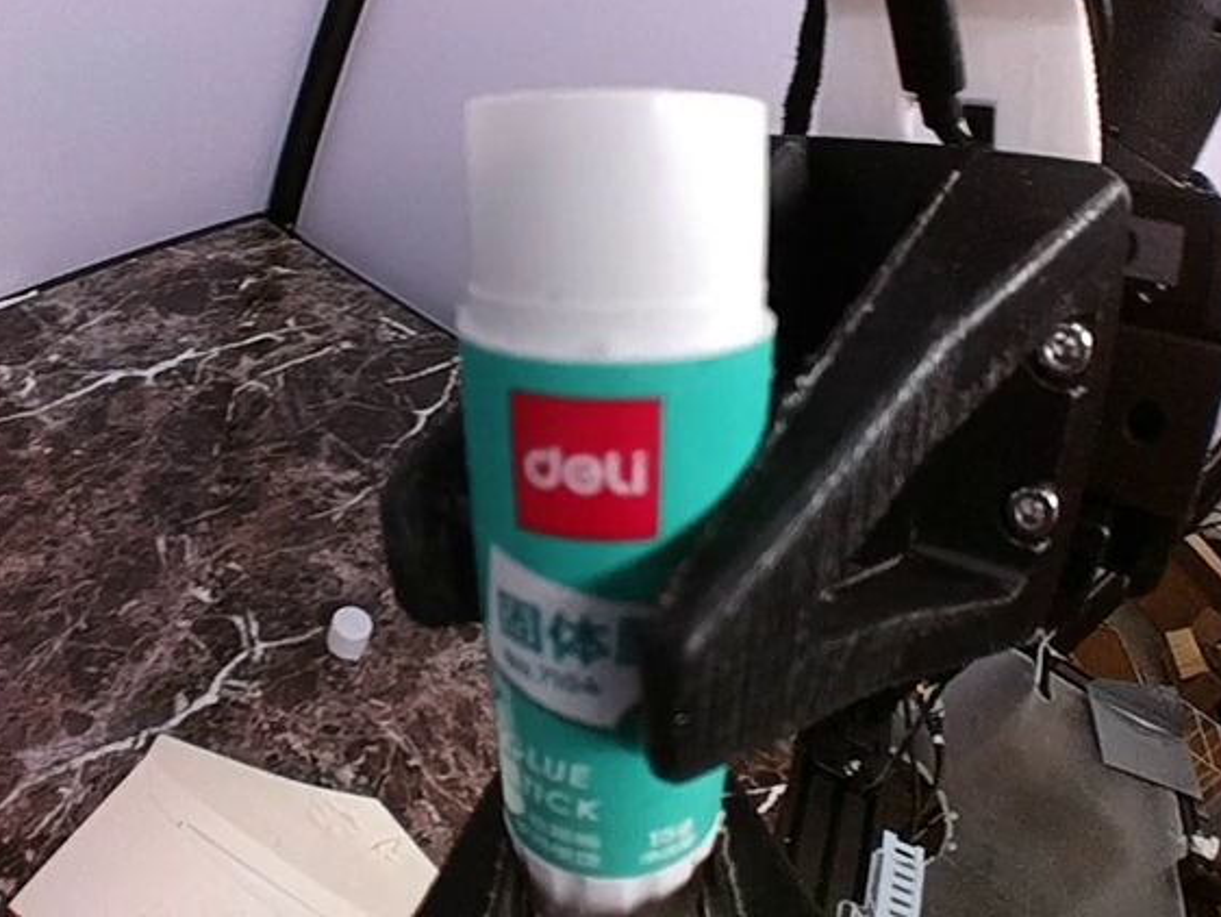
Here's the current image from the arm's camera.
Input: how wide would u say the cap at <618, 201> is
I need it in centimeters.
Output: 2.0 cm
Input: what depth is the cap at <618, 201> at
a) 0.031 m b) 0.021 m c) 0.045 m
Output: c) 0.045 m
